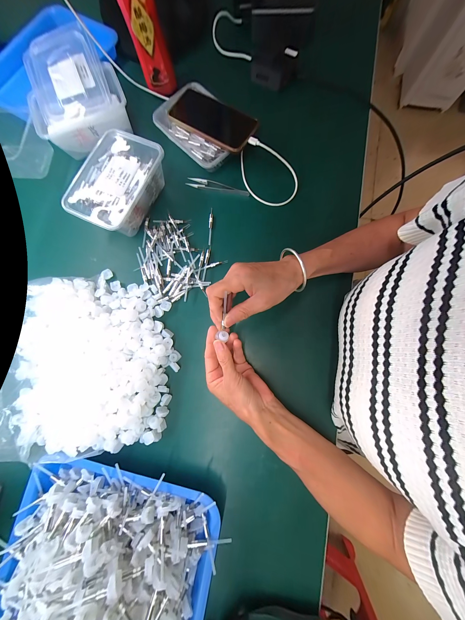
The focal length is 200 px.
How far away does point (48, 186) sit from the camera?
20.51 inches

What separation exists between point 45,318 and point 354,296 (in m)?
0.494

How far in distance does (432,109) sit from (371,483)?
2.241 m

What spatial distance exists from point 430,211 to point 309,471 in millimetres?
333

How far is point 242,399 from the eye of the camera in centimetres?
25.3

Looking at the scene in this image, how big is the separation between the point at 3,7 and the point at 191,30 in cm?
76.1

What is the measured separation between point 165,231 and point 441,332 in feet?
1.319

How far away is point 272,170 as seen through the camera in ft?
1.239

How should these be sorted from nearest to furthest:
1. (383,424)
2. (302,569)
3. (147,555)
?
1. (383,424)
2. (147,555)
3. (302,569)

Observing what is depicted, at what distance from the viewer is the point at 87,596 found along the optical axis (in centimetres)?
21.2

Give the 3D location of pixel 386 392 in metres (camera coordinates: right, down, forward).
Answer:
(0.152, 0.082, 0.197)

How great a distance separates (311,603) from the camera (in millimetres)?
270

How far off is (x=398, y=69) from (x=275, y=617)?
264.5cm

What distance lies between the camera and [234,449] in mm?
317

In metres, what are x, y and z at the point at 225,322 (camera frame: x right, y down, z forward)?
(-0.009, 0.015, 0.257)

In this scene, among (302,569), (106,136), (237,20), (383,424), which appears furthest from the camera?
(237,20)

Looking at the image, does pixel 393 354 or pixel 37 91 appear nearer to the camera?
pixel 393 354

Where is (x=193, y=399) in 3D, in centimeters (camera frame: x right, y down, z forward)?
(-6.4, 14.7, 33.1)

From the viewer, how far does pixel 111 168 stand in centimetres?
34.3

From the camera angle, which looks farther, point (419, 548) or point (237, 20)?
point (237, 20)

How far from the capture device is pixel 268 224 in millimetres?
387

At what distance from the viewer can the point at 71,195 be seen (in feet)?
1.100
